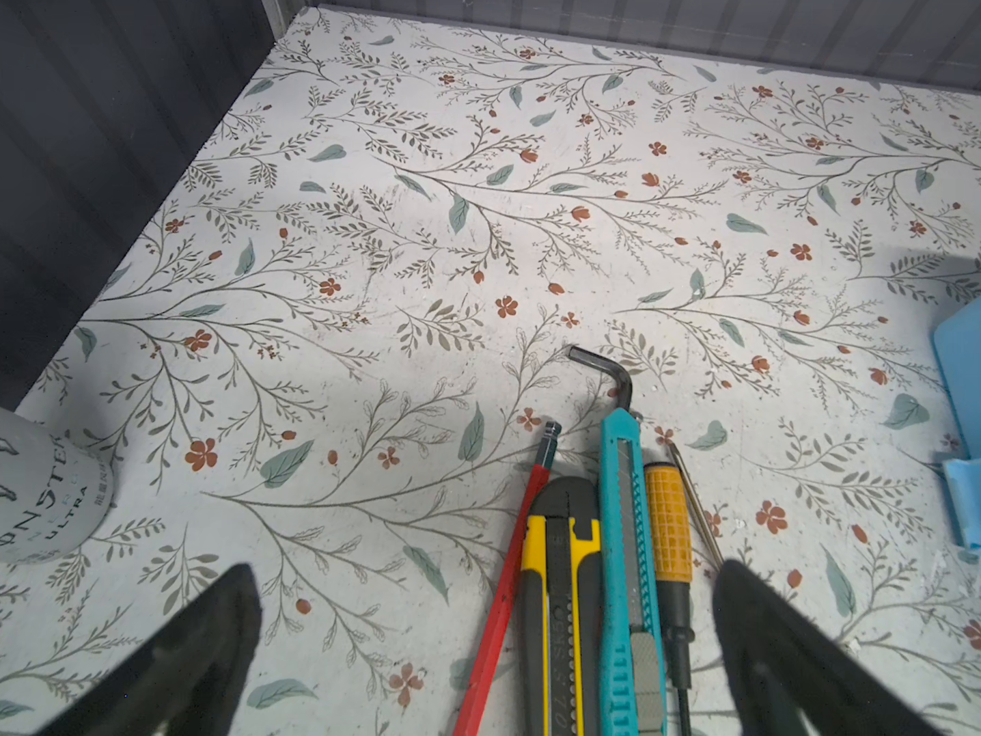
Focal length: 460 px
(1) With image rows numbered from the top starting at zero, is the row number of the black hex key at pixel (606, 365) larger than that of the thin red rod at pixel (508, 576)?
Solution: no
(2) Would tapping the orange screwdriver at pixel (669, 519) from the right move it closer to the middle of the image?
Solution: yes
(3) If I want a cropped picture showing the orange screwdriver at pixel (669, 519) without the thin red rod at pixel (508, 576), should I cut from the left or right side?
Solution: left
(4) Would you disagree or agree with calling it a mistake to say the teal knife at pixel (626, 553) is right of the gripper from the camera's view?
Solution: disagree
